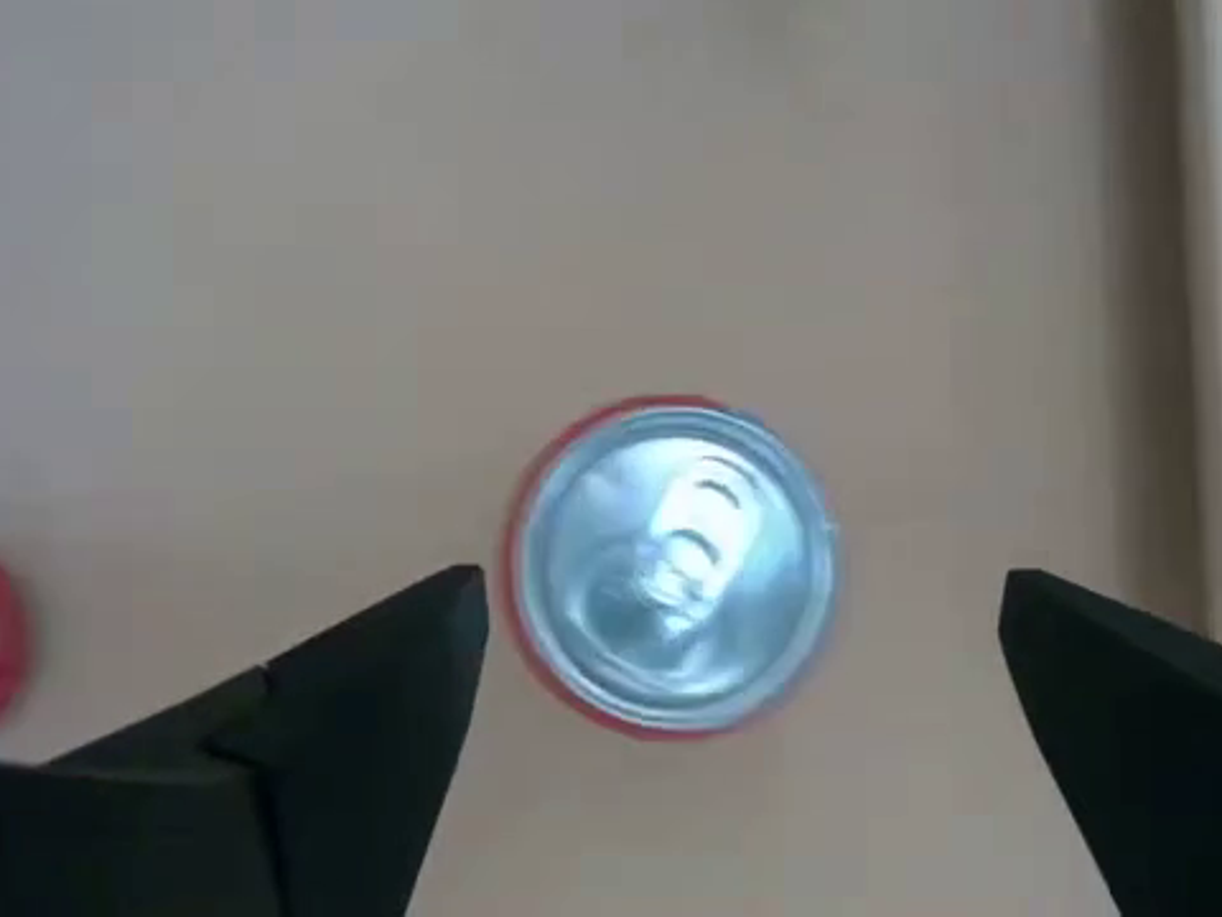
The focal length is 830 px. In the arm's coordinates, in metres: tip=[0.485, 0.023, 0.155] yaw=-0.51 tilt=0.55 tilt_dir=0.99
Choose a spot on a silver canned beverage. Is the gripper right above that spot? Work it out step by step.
Silver canned beverage: pixel (670, 536)
Where the gripper would land: (722, 607)
Error right in the image ≈ -0.009 m
Error up in the image ≈ 0.012 m
Image right, in the arm's axes = (cos(yaw), sin(yaw)) = (cos(-0.51), sin(-0.51)) = (0.873, -0.488)
Image up, in the arm's axes = (-sin(yaw), cos(yaw)) = (0.488, 0.873)
Move = error right × image right + error up × image up = -0.009 × (0.873, -0.488) + 0.012 × (0.488, 0.873) = (-0.002, 0.015) m
Target = tip + move = (0.485, 0.023) + (-0.002, 0.015) = (0.483, 0.038) m
Length of the move = √((-0.002)² + 0.015²) = 0.015 m
Lined up (within 0.02 m)? 0.015 < 0.02, so yes
